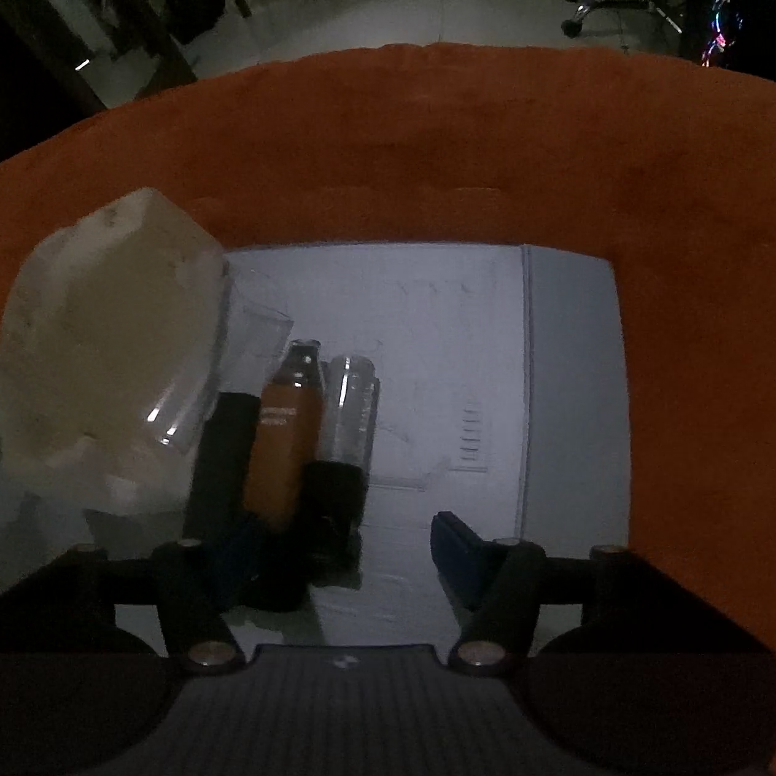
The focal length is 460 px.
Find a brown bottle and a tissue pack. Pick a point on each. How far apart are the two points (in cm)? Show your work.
Brown bottle: pixel (288, 436), depth ≈ 17.9 cm
Tissue pack: pixel (110, 369), depth ≈ 17.6 cm
Difference across the image ≈ 8.2 cm
Depth difference = 17.9 − 17.6 = 0.3 cm
Total distance = √(difference across the image² + depth difference²) = √(8.2² + 0.3²) = 8.2 cm
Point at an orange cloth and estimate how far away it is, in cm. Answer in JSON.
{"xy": [473, 154], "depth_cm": 22.9}
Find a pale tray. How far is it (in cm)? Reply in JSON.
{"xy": [565, 381], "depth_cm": 17.9}
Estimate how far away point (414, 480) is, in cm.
18.3
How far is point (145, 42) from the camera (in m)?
1.530
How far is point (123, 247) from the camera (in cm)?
17.9
